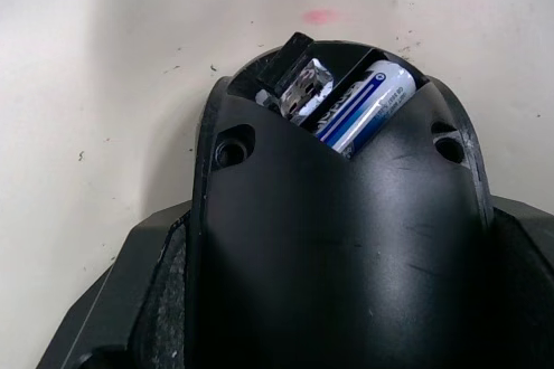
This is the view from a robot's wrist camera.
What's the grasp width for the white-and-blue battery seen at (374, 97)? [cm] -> Approximately 1cm.
